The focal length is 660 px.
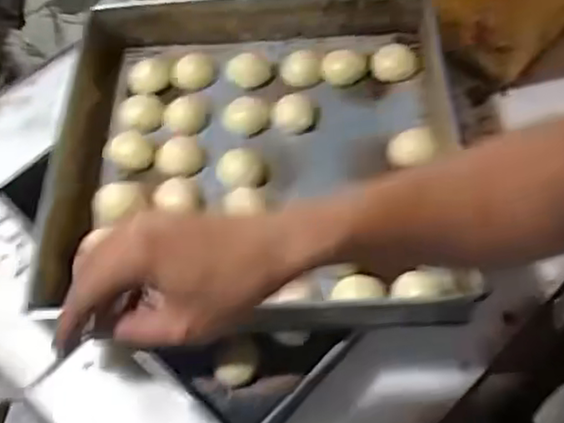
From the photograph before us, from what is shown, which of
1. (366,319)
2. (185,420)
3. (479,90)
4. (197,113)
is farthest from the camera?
(479,90)

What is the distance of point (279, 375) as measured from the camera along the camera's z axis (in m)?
0.689

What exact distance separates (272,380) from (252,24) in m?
0.432

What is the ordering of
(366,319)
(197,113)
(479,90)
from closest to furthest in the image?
(366,319) < (197,113) < (479,90)

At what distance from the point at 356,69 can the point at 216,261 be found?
495 millimetres

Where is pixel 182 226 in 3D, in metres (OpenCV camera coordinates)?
(-0.057, 0.009, 0.383)

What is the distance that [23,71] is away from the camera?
2.565 meters

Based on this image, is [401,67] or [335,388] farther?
[401,67]

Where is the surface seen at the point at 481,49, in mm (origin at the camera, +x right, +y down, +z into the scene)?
(246, -200, 810)

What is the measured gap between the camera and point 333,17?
0.814m

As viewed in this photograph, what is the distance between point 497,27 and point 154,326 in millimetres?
570

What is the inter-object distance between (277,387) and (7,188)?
0.383m

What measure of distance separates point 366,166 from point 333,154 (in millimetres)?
41

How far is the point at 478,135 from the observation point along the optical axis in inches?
33.74

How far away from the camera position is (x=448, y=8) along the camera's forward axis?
0.775 m

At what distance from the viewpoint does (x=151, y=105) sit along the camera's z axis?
0.775 m

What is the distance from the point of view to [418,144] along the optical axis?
71.3 cm

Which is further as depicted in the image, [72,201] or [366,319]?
[72,201]

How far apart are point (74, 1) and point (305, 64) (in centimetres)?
202.9

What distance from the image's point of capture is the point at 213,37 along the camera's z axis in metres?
0.843

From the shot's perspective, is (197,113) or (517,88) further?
(517,88)

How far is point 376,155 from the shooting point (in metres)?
0.764

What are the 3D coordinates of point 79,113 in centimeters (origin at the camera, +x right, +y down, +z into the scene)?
(-22.5, -10.9, 73.3)
